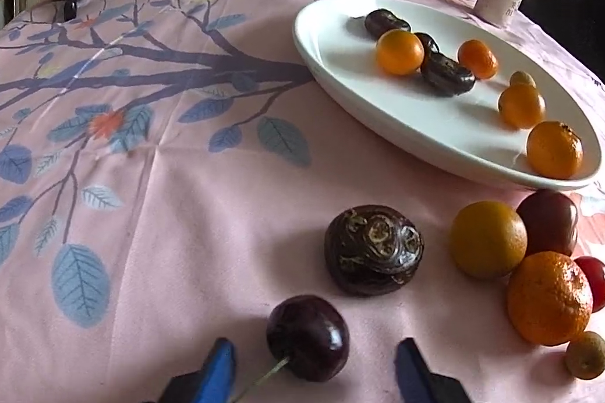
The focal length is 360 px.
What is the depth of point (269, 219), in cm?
16.0
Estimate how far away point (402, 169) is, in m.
0.192
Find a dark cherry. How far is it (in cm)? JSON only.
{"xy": [308, 338], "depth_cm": 11.2}
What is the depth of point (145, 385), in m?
0.113
